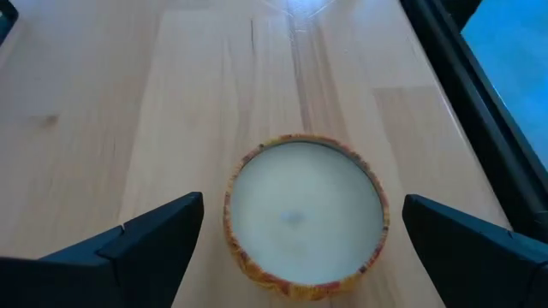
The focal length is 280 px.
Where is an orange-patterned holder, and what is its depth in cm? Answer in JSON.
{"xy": [297, 291], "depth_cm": 8.9}
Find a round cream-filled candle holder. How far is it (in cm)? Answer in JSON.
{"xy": [305, 246], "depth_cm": 9.6}
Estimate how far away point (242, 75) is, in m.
0.185
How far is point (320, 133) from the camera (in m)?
0.162
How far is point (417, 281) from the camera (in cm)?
12.3
